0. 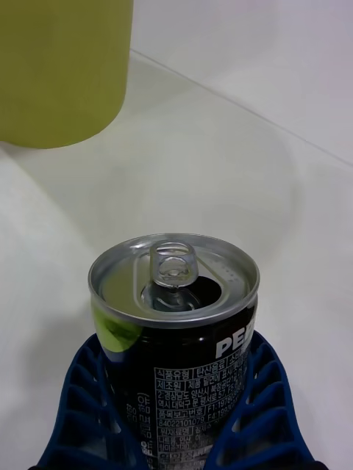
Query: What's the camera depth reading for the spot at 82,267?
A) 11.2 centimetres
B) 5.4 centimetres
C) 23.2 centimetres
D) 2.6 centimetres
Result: C)
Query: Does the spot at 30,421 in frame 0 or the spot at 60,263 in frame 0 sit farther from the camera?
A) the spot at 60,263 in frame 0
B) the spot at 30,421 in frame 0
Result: A)
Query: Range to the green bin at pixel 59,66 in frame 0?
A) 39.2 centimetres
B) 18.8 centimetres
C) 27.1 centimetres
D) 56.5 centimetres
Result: B)
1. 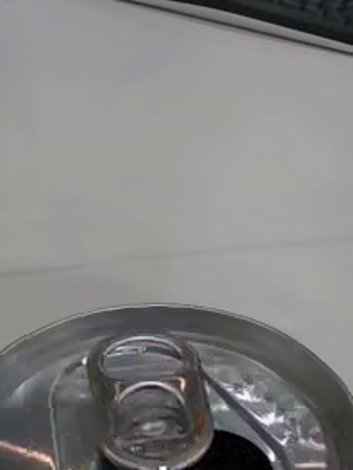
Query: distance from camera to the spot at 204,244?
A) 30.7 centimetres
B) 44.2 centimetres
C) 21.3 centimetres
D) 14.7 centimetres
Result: A)
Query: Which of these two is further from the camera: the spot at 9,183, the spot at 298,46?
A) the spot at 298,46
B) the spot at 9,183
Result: A)
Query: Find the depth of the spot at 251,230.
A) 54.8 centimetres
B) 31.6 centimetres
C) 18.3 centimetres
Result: B)
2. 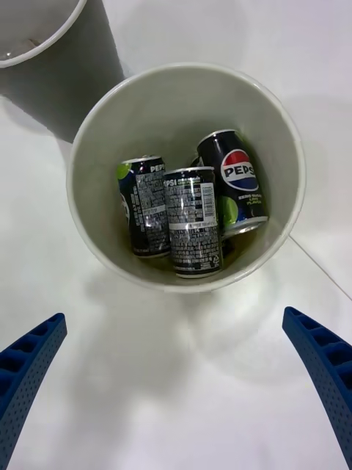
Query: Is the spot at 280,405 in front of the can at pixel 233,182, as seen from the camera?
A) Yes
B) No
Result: B)
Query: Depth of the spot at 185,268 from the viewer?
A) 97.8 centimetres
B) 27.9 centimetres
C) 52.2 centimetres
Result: B)
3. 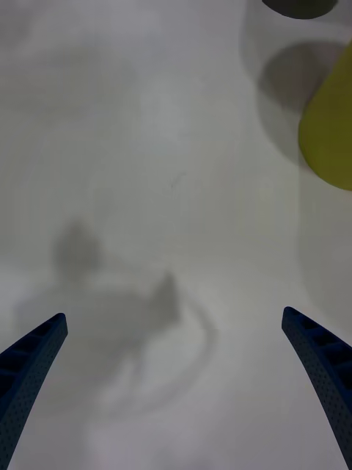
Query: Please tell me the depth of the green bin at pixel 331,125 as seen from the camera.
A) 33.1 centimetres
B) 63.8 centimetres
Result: A)
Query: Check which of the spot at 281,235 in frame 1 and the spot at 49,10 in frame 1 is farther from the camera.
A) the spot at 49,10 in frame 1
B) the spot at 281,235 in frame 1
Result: A)
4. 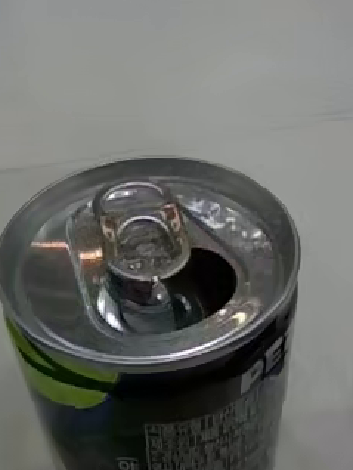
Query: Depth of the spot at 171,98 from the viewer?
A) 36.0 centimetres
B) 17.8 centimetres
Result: A)
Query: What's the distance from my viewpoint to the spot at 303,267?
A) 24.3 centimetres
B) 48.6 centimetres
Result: A)
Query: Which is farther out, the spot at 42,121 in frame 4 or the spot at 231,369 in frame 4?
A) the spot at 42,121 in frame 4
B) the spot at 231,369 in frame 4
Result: A)
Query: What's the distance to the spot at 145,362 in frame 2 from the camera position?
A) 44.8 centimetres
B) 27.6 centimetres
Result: A)
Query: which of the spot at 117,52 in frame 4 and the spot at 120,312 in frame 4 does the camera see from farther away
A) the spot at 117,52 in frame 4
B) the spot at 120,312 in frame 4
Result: A)
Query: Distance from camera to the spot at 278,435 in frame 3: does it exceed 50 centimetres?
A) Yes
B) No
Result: B)
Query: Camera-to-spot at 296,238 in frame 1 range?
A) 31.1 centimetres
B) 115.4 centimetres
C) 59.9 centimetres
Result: A)
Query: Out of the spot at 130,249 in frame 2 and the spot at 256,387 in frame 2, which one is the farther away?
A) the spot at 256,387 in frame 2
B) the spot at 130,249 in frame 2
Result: A)
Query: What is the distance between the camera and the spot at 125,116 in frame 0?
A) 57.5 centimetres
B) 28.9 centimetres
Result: B)
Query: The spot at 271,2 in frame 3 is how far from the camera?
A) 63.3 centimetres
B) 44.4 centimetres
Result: B)
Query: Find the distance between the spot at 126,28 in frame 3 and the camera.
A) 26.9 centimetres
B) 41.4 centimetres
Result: B)
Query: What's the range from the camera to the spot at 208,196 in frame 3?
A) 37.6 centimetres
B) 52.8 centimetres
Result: A)
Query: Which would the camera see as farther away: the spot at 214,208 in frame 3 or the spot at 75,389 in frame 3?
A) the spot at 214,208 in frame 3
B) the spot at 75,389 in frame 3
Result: A)
